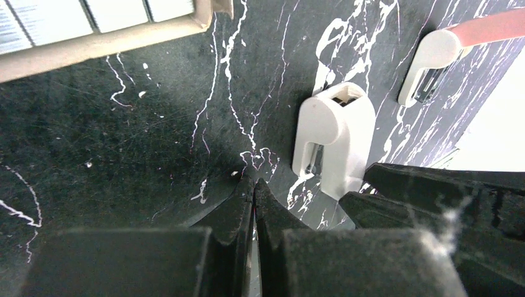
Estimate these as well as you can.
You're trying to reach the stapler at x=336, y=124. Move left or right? Right.
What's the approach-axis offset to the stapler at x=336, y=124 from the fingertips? 0.7 centimeters.
